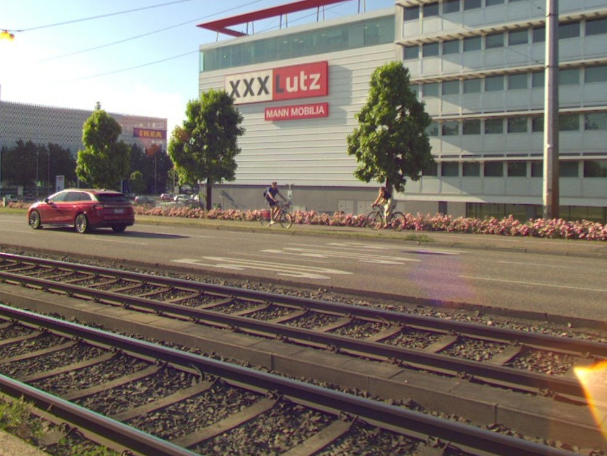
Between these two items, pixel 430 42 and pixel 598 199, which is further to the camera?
pixel 430 42

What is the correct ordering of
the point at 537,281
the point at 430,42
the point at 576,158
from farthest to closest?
1. the point at 430,42
2. the point at 576,158
3. the point at 537,281

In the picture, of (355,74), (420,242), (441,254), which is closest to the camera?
(441,254)

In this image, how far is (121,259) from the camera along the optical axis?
1443 centimetres

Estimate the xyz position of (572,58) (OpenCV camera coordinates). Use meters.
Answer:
(19.90, -12.43, 48.57)

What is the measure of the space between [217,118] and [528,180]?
27.4m

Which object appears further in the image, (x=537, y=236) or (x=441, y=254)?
(x=537, y=236)

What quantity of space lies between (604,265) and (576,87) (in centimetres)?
3734

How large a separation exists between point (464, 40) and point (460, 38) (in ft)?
1.44

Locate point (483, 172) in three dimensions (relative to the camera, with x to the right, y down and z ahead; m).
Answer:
(14.48, -4.53, 52.94)

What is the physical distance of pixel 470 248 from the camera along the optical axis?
736 inches

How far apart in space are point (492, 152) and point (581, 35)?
34.7 feet

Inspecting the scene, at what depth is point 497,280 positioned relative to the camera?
12.1 m

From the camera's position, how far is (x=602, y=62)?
153ft

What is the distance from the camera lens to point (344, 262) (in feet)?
48.0

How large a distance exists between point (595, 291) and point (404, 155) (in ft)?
56.2

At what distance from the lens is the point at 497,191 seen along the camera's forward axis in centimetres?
5240

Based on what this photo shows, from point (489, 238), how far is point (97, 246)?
12772 millimetres

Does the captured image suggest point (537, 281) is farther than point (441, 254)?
No

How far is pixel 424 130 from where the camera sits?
25.3 m

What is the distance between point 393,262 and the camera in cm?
1474

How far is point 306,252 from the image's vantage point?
16.8 metres

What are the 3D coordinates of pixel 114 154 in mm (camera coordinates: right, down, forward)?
(-13208, -4901, 41763)
